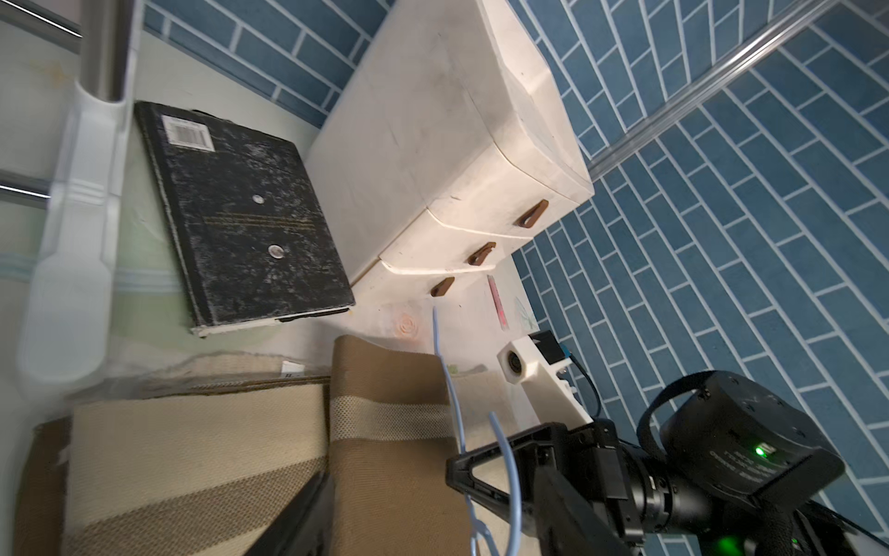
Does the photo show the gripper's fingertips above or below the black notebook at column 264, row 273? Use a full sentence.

The gripper's fingertips appear below the black notebook at column 264, row 273 in the photo.

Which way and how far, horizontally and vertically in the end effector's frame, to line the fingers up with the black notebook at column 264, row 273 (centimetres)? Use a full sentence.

The sideways and vertical offset from the gripper's axis to the black notebook at column 264, row 273 is 16.1 cm to the left and 2.5 cm down.

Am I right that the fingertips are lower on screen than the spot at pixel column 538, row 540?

No.

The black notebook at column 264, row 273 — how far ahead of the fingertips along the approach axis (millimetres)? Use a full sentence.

Along where the gripper points, the separation between its tips and the black notebook at column 264, row 273 is 210 mm.

